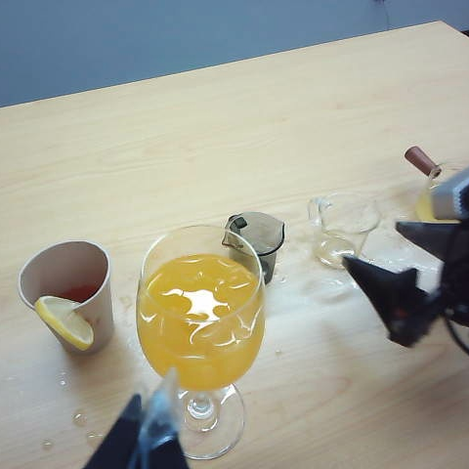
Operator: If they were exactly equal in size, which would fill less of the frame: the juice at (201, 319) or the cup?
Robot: the cup
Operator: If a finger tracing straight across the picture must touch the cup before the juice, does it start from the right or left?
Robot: right
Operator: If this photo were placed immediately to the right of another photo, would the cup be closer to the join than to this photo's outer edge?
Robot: no
